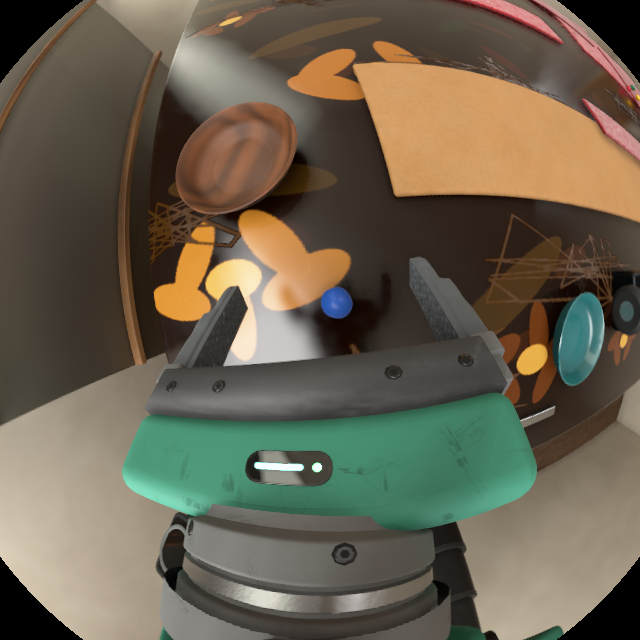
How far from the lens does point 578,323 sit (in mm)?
171

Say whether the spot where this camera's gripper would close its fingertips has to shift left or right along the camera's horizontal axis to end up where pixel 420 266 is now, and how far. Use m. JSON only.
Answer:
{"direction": "right", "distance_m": 0.055}

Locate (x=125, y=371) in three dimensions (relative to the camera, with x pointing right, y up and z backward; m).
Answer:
(-0.829, -0.219, -0.771)

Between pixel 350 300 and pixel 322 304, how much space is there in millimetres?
23

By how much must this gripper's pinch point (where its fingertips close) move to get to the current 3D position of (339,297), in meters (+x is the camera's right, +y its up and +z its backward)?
(0.013, -0.005, -0.036)

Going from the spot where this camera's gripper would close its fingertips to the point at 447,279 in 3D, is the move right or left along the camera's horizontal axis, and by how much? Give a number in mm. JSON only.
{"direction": "right", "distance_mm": 63}

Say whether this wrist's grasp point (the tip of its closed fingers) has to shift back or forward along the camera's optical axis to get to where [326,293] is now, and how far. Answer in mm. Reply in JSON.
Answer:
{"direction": "forward", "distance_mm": 42}

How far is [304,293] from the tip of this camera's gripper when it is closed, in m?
0.064

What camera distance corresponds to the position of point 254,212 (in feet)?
0.680

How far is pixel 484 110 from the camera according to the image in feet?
0.493

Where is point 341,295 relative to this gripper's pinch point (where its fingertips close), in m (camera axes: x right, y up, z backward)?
(0.015, -0.004, -0.037)

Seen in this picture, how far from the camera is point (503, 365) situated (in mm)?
64

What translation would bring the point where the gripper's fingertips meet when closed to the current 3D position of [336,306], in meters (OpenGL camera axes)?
(0.011, -0.013, -0.035)

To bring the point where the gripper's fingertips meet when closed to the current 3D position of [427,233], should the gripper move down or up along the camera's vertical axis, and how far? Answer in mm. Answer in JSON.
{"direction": "up", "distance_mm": 55}

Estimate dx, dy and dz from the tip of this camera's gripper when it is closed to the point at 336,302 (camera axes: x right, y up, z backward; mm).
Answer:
(11, -10, -35)

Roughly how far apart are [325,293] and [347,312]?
2.4 centimetres

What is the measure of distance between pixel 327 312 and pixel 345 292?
0.022m

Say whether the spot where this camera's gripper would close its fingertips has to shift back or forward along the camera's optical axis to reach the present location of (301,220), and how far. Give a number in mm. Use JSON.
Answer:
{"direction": "forward", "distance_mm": 53}

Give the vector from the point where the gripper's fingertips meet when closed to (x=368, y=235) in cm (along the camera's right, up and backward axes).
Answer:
(4.1, 5.1, -4.8)

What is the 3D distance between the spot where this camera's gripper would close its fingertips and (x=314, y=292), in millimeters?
61
